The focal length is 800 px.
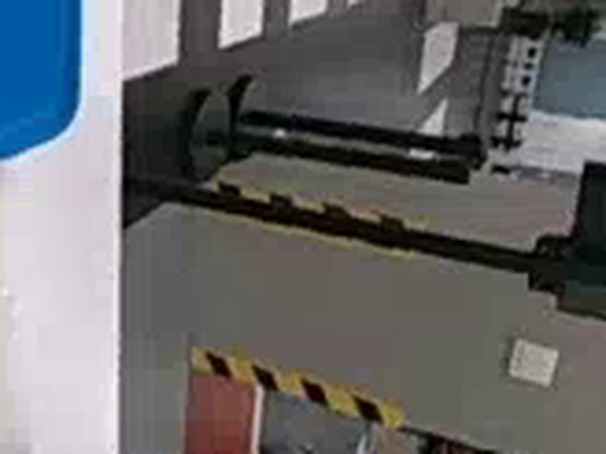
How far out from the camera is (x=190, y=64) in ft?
8.390

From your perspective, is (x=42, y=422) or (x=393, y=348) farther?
(x=393, y=348)

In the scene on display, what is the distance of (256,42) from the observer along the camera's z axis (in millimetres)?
3078

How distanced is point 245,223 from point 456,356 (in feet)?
2.657

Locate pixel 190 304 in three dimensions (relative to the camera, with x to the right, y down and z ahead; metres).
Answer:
(-0.422, 0.284, 2.935)

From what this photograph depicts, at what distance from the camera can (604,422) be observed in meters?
2.589

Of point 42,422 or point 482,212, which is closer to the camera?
point 42,422

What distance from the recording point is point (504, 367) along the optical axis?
2.635 meters

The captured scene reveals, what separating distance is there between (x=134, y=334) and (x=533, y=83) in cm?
989.7

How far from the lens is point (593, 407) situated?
8.486 ft

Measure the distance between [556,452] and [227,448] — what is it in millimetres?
1571

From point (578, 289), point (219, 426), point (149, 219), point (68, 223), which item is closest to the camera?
point (68, 223)

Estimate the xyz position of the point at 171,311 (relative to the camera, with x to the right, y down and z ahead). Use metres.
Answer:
(-0.468, 0.298, 2.799)

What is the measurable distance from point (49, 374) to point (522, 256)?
1.256 meters

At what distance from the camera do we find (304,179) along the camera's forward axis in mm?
2882

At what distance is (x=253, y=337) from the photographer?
2898mm

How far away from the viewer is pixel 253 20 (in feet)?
9.843

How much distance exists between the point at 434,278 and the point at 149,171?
959 mm

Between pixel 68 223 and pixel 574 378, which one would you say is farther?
pixel 574 378

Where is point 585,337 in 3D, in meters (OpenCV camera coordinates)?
(0.821, 0.325, 2.528)

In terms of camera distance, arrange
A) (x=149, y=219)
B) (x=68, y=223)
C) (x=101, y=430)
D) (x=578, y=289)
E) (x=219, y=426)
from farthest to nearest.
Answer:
(x=219, y=426), (x=149, y=219), (x=578, y=289), (x=101, y=430), (x=68, y=223)

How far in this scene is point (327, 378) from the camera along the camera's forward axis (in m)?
2.852

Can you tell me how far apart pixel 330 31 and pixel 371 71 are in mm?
1032
